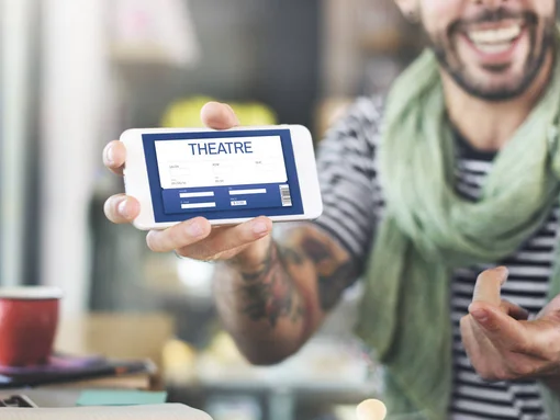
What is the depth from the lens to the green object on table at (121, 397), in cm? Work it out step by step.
Opposite edges: (77, 397), (166, 396)
True size parallel to the image plane ≈ 7.7 cm
Size in the image = √((166 - 77)² + (397 - 396)²) = 89 px
Focal length ≈ 920 px
Depth = focal length · true size / size in the image = 920 · 7.7 / 89 = 79.6 cm
